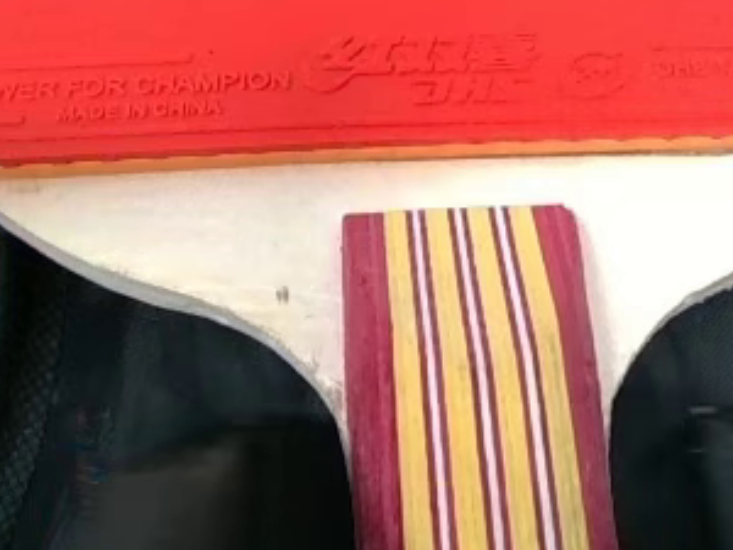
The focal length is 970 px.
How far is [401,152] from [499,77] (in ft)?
0.048

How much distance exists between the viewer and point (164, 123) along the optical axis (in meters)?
0.109

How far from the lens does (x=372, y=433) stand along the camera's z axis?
89 millimetres

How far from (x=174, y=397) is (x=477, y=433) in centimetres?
4.4

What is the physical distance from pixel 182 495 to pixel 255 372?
3.4cm

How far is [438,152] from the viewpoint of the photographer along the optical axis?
0.362 feet

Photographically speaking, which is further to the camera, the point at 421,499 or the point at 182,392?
the point at 182,392

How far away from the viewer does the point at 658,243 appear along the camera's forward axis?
10.8 cm

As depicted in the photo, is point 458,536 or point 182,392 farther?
point 182,392

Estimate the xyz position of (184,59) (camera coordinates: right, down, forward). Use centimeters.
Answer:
(-2.0, -2.4, 11.0)

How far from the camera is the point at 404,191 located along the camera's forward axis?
0.109 meters

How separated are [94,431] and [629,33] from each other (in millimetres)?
78

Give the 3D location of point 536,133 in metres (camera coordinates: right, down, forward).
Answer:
(0.019, -0.016, 0.111)

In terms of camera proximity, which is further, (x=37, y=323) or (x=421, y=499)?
(x=37, y=323)

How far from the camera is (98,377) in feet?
0.384

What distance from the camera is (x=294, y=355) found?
100 mm

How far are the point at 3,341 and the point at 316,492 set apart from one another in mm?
43

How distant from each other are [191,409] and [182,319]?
0.042ft

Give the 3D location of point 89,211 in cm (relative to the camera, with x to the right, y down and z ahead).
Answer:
(-3.0, -0.7, 10.5)

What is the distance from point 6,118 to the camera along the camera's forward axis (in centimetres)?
10.6

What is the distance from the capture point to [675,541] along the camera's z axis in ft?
0.328
